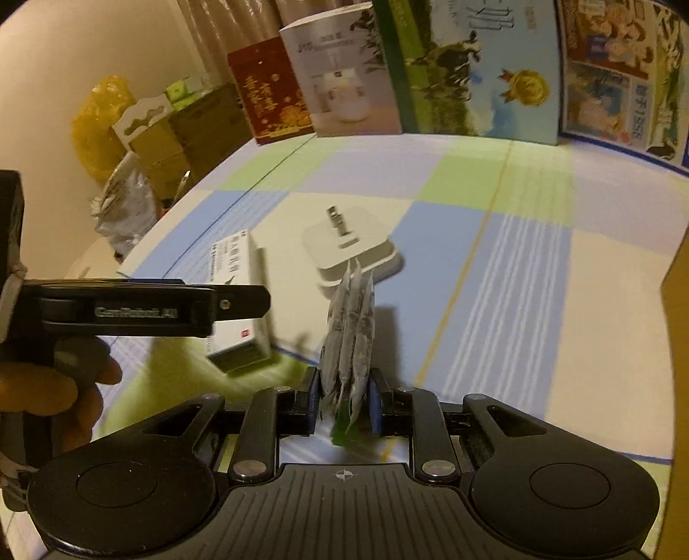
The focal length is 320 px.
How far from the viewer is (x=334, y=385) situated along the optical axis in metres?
0.130

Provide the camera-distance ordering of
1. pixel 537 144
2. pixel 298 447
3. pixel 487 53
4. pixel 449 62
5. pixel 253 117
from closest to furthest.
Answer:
1. pixel 298 447
2. pixel 487 53
3. pixel 449 62
4. pixel 537 144
5. pixel 253 117

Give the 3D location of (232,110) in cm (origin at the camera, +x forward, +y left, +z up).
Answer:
(106.7, 43.7, 74.3)

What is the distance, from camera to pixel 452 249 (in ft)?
0.759

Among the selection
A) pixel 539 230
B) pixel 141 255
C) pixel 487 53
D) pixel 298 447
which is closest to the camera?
pixel 298 447

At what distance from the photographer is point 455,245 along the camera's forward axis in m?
0.233

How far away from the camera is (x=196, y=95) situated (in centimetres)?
100.9

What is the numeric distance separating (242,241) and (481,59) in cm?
31.4

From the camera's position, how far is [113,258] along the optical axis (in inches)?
40.85

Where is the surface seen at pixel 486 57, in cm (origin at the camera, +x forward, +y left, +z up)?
(25.0, -15.4, 25.8)

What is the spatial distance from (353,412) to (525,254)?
172 mm

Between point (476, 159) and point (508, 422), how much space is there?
0.308 m

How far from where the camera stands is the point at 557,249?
20.3 centimetres

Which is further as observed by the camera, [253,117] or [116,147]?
[116,147]

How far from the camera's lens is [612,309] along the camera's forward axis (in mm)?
159

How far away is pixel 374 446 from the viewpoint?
0.517 ft

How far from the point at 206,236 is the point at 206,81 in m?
1.150

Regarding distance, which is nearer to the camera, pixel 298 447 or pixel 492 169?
pixel 298 447

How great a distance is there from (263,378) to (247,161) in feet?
1.228

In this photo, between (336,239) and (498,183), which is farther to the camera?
(498,183)

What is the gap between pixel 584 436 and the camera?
0.123 metres

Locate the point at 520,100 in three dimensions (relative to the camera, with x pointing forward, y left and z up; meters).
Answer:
(0.271, -0.198, 0.221)

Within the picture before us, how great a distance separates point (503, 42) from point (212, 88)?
1.150 metres
